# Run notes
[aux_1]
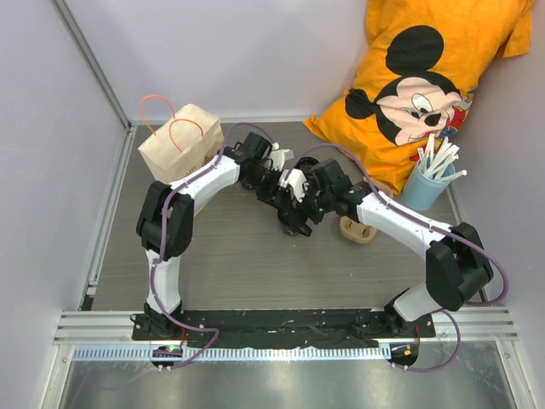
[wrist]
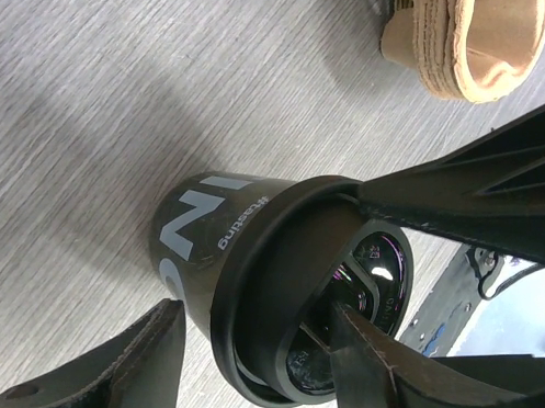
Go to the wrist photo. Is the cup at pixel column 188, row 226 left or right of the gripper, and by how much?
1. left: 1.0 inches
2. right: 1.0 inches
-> 1
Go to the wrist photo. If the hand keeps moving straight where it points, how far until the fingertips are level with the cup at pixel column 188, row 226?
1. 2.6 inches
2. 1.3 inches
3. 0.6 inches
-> 2
